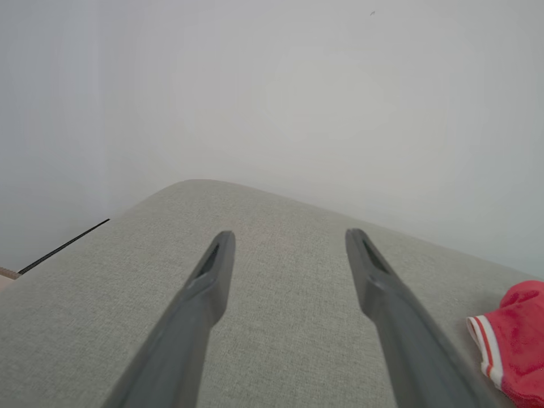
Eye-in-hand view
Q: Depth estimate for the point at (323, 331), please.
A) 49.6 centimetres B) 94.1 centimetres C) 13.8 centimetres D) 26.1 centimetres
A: D
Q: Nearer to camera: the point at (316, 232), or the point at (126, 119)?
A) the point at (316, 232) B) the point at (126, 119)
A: A
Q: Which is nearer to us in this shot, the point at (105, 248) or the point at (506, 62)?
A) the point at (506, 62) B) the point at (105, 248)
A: B
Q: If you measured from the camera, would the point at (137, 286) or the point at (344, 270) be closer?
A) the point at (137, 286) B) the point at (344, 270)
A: A
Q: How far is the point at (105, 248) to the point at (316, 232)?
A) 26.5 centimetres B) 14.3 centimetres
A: A
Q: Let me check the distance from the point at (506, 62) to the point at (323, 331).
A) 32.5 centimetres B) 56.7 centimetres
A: B
